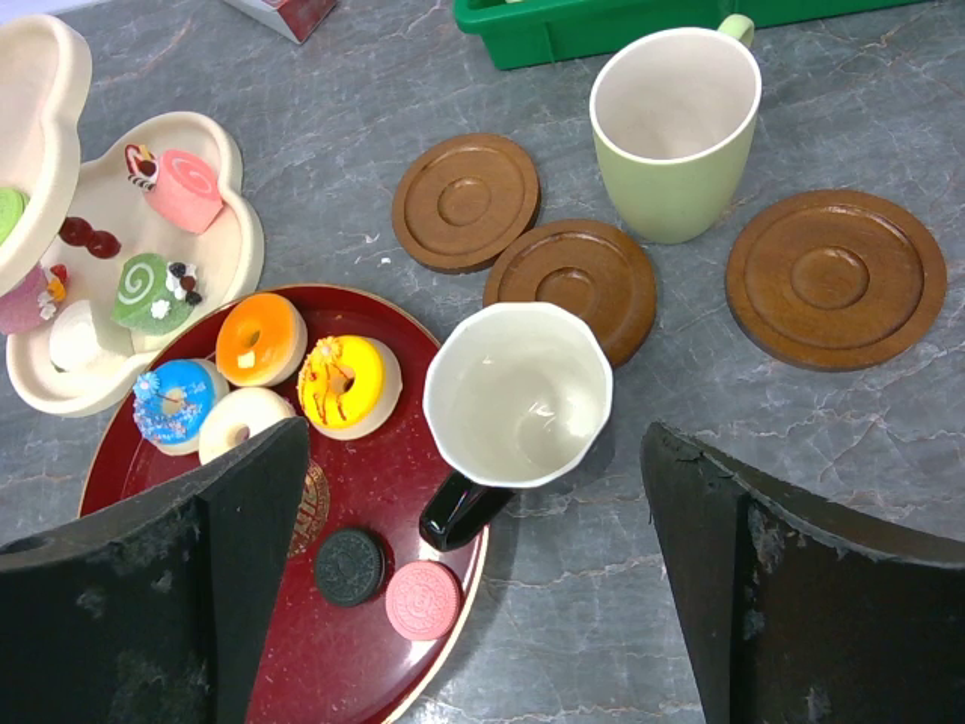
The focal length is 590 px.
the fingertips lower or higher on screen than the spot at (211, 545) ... higher
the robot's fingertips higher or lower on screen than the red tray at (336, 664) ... higher
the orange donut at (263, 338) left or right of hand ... left
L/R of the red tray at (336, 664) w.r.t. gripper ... left
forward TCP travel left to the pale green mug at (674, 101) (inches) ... 9.7
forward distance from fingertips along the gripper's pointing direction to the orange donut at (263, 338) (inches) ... 7.4
